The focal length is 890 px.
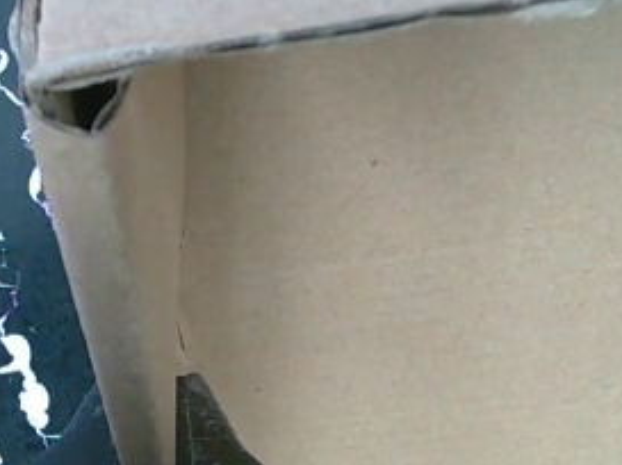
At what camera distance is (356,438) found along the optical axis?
0.675ft

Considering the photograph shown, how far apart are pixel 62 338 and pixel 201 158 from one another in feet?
0.287

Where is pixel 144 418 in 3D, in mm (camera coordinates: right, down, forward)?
(-18, 20, 95)

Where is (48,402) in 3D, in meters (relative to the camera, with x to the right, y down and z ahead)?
(-0.074, 0.048, 0.241)

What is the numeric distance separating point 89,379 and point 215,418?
138mm

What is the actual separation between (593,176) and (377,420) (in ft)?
0.230

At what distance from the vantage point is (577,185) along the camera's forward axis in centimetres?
19.5

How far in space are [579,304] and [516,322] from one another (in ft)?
0.046

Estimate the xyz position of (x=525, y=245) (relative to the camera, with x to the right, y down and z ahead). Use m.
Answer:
(0.045, 0.003, 0.197)

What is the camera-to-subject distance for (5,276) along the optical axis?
0.250 m

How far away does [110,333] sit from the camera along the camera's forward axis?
3.59 inches

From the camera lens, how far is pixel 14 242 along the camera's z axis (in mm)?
253

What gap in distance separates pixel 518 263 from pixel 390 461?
54 millimetres

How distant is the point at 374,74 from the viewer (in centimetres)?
18.6

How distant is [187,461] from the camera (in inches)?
3.90

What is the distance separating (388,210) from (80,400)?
0.106 meters

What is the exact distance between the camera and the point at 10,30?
0.269 meters

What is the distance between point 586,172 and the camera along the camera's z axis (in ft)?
0.639
